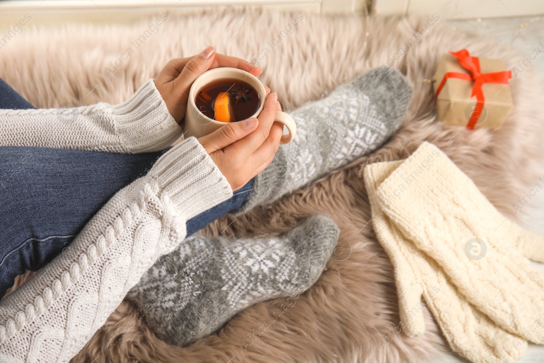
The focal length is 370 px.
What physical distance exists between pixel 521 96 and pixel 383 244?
1.80 ft

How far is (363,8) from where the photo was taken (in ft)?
3.75

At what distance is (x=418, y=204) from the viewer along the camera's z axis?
0.81 m

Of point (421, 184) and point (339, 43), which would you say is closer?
point (421, 184)

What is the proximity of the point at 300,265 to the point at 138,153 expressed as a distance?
385mm

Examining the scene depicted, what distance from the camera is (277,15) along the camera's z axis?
42.6 inches

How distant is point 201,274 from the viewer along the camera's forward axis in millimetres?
720

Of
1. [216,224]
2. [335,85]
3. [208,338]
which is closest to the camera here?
[208,338]

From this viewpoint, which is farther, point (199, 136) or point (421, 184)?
point (421, 184)

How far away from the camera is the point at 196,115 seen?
543 mm

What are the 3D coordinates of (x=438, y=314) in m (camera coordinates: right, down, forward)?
(0.34, 0.27, 0.74)

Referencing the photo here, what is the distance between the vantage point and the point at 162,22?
42.6 inches

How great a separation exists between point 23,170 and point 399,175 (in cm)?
71

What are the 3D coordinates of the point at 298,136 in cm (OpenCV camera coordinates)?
(6, -10, 83)

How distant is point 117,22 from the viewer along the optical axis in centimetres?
114

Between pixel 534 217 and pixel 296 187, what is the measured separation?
0.58 meters

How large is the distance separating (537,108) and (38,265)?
1166mm

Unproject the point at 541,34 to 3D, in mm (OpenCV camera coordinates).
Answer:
(834, -456, 1136)

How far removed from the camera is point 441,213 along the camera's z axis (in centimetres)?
80

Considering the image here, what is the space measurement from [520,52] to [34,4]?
1406 millimetres

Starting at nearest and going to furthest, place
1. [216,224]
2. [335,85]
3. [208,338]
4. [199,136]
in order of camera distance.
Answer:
[199,136] → [208,338] → [216,224] → [335,85]

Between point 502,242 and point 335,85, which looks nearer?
point 502,242

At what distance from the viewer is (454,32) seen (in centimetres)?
105
